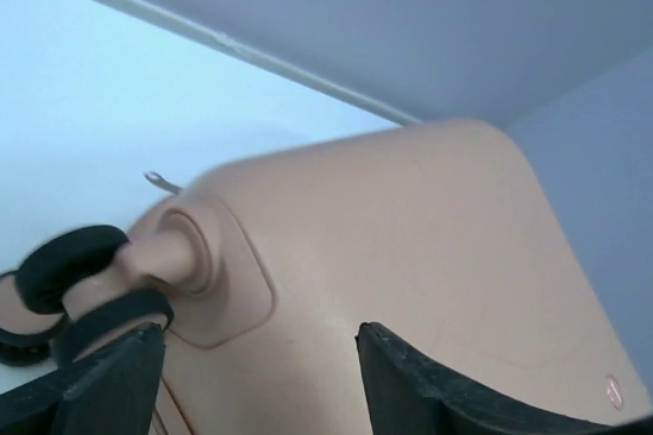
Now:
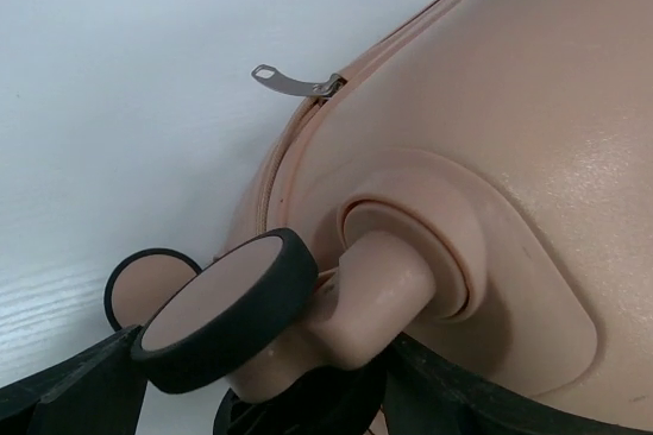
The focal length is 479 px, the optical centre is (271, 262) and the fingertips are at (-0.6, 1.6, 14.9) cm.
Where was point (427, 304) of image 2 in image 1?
[189, 276]
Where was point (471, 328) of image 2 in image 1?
[211, 298]
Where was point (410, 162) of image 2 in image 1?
[196, 200]
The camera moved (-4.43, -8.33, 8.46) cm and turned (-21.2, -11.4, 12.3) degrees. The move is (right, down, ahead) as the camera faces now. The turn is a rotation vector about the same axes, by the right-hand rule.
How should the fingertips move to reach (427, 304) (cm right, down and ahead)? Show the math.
Match in image 1: (189, 276)
Lens distortion: small
Without the rotation = (189, 276) rotated by (21.2, 11.4, -12.3) degrees = (269, 102)
Disparity in y = 102 − 304 = -202 px
Pixels from centre = 102 − 262 = -160 px
Depth = (focal length × move down − pixels from centre × move ahead) ÷ disparity = (479 × (-8.33) − (-160) × 8.46) ÷ (-202) = (-3990.07 − (-1353.6)) ÷ (-202) = -2636.47 ÷ (-202) = 13.1 cm
Right of the camera = (x − centre x) × depth ÷ focal length = (427 − 271) × 13.1 ÷ 479 = 4.3 cm
Down from the camera = (y − centre y) × depth ÷ focal length = (304 − 262) × 13.1 ÷ 479 = 1.1 cm
Offset = (right, down, depth) − fingertips = (4.3, 1.1, 13.1) − (-0.6, 1.6, 14.9) = (4.9, -0.5, -1.8) cm
Between the fingers? maybe
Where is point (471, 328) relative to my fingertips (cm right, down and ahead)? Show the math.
Match in image 1: (211, 298)
Lens distortion: small
Without the rotation = (211, 298) rotated by (21.2, 11.4, -12.3) degrees = (296, 120)
Disparity in y = 120 − 328 = -208 px
Pixels from centre = 120 − 262 = -142 px
Depth = (focal length × move down − pixels from centre × move ahead) ÷ disparity = (479 × (-8.33) − (-142) × 8.46) ÷ (-208) = (-3990.07 − (-1201.32)) ÷ (-208) = -2788.75 ÷ (-208) = 13.4 cm
Right of the camera = (x − centre x) × depth ÷ focal length = (471 − 271) × 13.4 ÷ 479 = 5.6 cm
Down from the camera = (y − centre y) × depth ÷ focal length = (328 − 262) × 13.4 ÷ 479 = 1.8 cm
Offset = (right, down, depth) − fingertips = (5.6, 1.8, 13.4) − (-0.6, 1.6, 14.9) = (6.2, 0.2, -1.5) cm
Between the fingers? no
